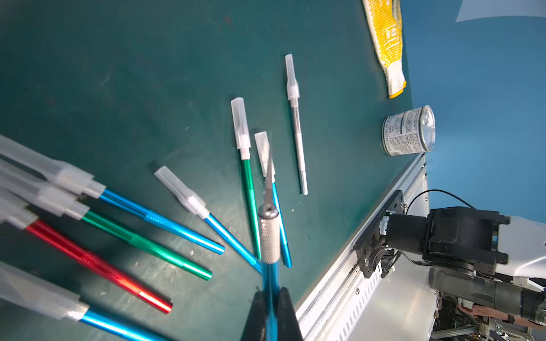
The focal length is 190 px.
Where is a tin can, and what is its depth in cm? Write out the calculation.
Position in the image: (409, 131)
Opposite edges: (406, 111), (410, 153)
Apparent size = √((410 − 406)² + (153 − 111)²) = 42 px
True size ≈ 7.1 cm
Depth = focal length × true size ÷ apparent size = 190 × 7.1 ÷ 42 = 32.1 cm
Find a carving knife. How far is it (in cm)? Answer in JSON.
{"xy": [269, 236], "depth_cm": 6.9}
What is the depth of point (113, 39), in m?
0.12
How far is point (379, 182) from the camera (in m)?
0.36
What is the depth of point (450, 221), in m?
0.28
